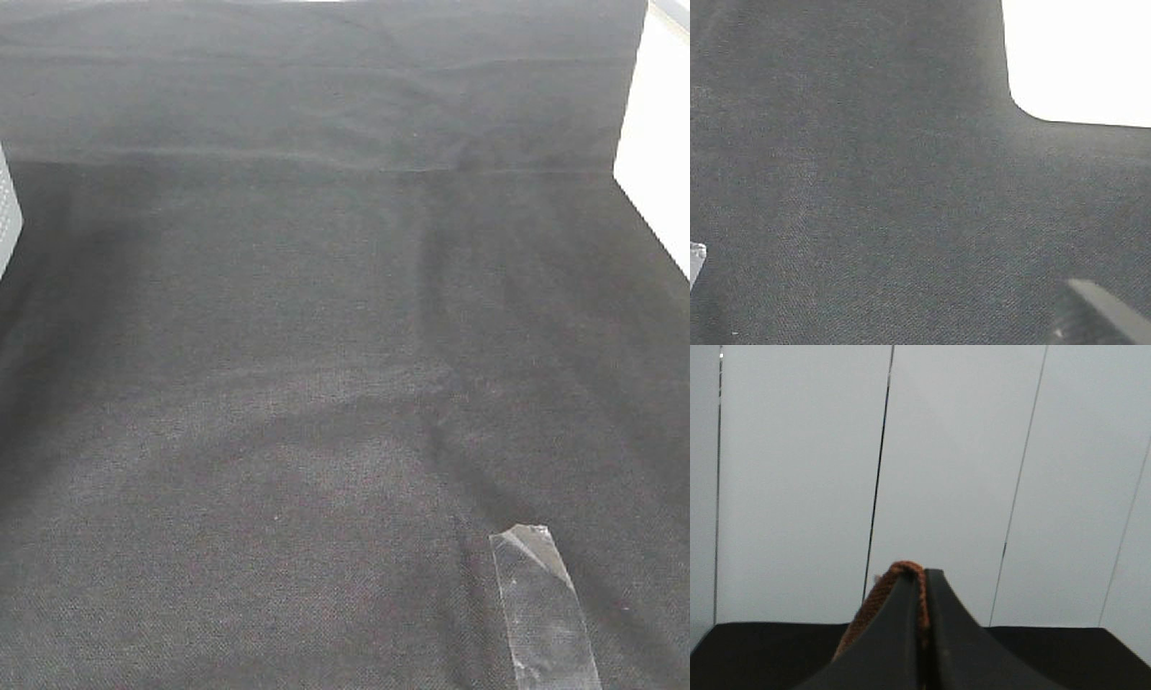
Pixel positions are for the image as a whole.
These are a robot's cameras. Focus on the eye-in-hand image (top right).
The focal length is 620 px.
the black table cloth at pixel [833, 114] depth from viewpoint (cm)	49.3
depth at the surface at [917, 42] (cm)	55.5
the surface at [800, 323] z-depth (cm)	38.1
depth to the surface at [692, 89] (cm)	49.8
